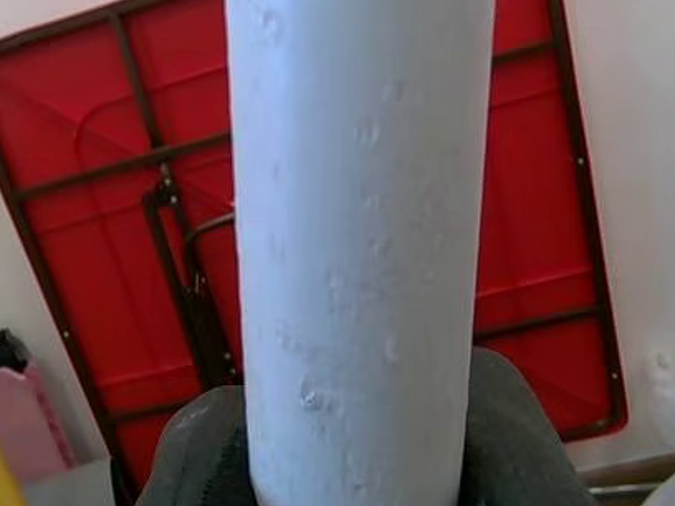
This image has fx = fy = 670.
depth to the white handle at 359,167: 6 cm
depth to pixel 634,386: 113 cm
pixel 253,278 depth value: 6 cm
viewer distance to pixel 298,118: 6 cm
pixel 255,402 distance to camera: 7 cm
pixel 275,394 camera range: 6 cm
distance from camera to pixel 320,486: 6 cm
